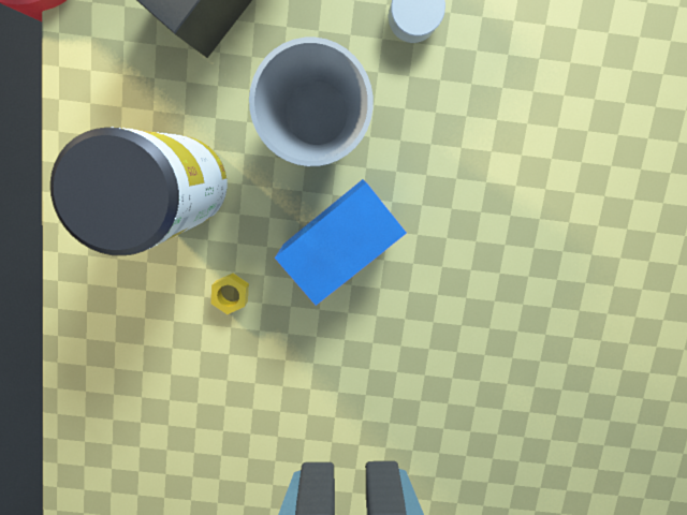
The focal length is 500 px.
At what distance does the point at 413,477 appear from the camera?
1.391 ft

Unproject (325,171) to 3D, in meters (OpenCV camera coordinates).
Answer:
(-0.013, -0.064, 0.372)

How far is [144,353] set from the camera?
399 millimetres

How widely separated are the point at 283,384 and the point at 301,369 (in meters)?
0.019

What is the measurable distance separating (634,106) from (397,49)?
0.178 metres

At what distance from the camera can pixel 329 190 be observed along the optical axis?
37.5cm

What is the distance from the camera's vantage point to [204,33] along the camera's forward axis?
12.55 inches

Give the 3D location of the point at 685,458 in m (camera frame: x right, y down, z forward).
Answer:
(0.287, 0.169, 0.423)

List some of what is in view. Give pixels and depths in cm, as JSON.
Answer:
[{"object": "block", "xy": [339, 241], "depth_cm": 32.8}, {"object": "cup", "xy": [310, 101], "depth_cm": 35.8}, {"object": "cylinder", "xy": [415, 18], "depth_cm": 33.2}, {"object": "can", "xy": [134, 188], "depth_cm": 25.3}, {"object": "nut", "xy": [221, 300], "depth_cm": 38.3}]

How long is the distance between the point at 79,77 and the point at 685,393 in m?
0.528

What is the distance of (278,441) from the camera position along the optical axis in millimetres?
416

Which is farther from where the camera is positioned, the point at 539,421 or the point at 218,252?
the point at 539,421

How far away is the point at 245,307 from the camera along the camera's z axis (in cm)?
39.3

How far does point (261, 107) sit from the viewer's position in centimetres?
30.2

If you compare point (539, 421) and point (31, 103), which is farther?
point (31, 103)

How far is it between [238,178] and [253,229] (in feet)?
0.128

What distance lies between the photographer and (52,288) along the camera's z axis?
0.388m
